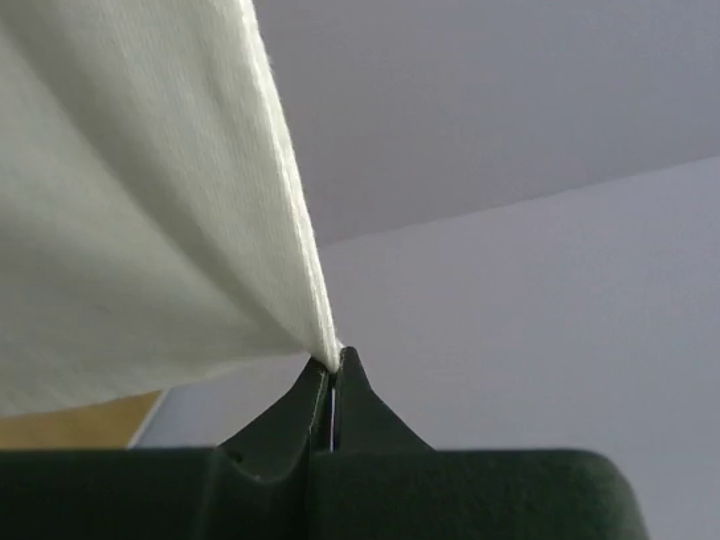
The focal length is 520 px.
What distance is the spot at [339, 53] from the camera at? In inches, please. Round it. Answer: 26 inches
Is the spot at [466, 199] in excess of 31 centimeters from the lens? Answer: yes
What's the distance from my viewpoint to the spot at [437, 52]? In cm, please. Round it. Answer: 63 centimeters
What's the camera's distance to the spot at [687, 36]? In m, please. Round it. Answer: 0.54 meters
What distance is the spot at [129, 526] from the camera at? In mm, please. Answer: 31 millimeters
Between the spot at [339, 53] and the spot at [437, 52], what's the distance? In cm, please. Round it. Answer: 13 centimeters
